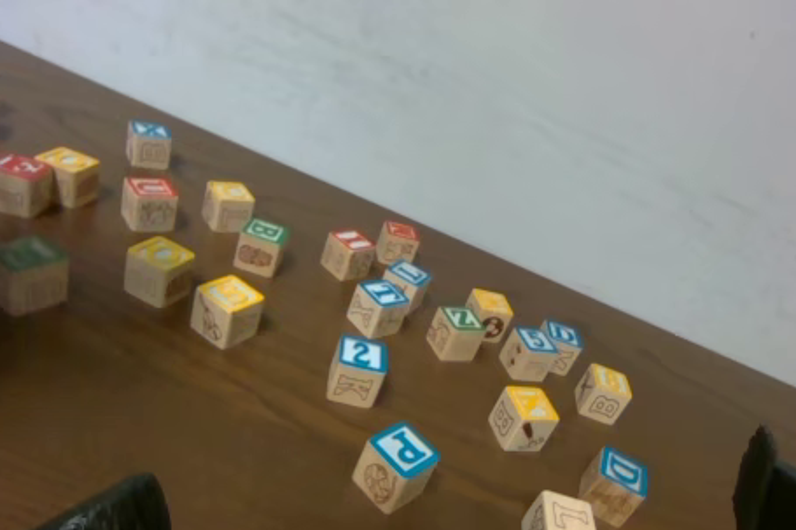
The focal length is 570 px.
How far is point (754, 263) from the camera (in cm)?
58.4
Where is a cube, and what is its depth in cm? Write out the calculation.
Position in the image: (399, 460)
Opposite edges: (367, 494), (422, 438)
Span in the image = √((422 − 367)² + (494 − 438)²) = 78 px
Physical span ≈ 4.1 cm
Depth = focal length × physical span ÷ span in the image = 570 × 4.1 ÷ 78 = 30.0 cm
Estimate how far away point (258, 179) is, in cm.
56.4
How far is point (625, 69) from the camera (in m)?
0.523
